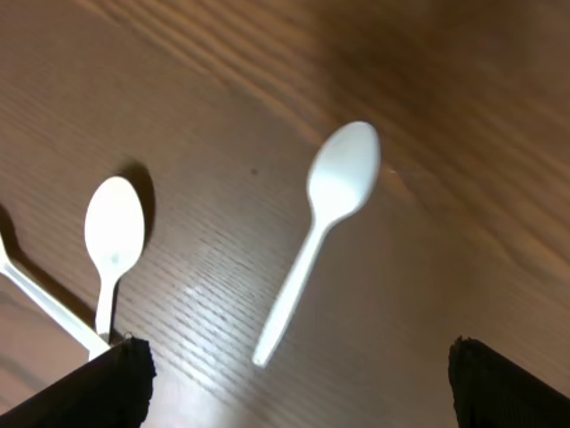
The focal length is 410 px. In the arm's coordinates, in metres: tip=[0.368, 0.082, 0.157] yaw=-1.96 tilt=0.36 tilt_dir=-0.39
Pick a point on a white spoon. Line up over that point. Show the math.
White spoon: at (114, 220)
Where the gripper would land: (296, 242)
Error right in the image ≈ -0.112 m
Error up in the image ≈ 0.014 m
Image right, in the arm's axes = (cos(yaw), sin(yaw)) = (cos(-1.96), sin(-1.96)) = (-0.379, -0.925)
Image up, in the arm's axes = (-sin(yaw), cos(yaw)) = (0.925, -0.379)
Move = error right * image right + error up * image up = -0.112 * (-0.379, -0.925) + 0.014 * (0.925, -0.379) = (0.055, 0.098) m
Goal = tip + move = (0.368, 0.082) + (0.055, 0.098) = (0.423, 0.180) m
Length of the move = sqrt(0.055^2 + 0.098^2) = 0.112 m
Lined up before moving (within 0.02 m)? 0.112 >= 0.02, so no
